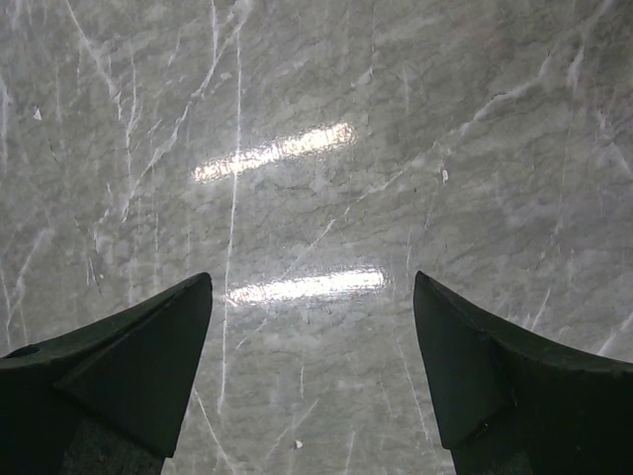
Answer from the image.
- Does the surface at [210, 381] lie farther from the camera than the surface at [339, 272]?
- yep
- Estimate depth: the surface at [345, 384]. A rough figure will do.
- 32 centimetres
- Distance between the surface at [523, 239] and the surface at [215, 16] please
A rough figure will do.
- 27 centimetres
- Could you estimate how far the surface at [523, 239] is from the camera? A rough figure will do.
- 25 centimetres
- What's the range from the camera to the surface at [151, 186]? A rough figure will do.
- 33 centimetres
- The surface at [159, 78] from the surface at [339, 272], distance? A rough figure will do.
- 21 centimetres
